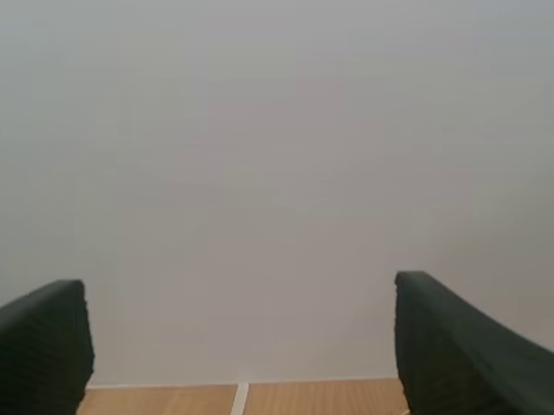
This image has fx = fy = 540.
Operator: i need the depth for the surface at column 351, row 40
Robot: 44 centimeters
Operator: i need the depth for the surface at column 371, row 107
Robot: 46 centimeters
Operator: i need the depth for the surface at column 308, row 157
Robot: 48 centimeters
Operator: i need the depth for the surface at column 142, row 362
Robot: 59 centimeters
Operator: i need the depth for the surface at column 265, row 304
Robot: 54 centimeters
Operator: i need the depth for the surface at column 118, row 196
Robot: 52 centimeters
